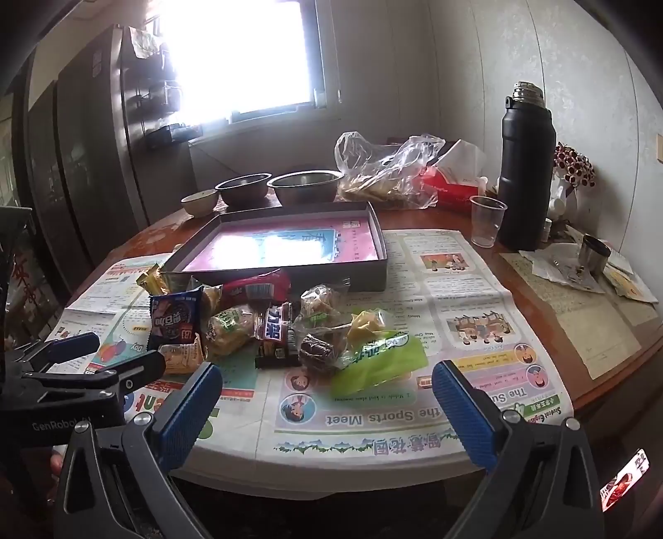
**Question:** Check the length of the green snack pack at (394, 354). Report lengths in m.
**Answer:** Around 0.069 metres, longest side.

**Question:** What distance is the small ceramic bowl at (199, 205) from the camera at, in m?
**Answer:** The depth is 0.586 metres.

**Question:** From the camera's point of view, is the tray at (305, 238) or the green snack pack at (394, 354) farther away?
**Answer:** The tray lies farther out.

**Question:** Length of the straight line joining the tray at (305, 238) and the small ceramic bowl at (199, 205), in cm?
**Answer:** Around 38.6 centimetres.

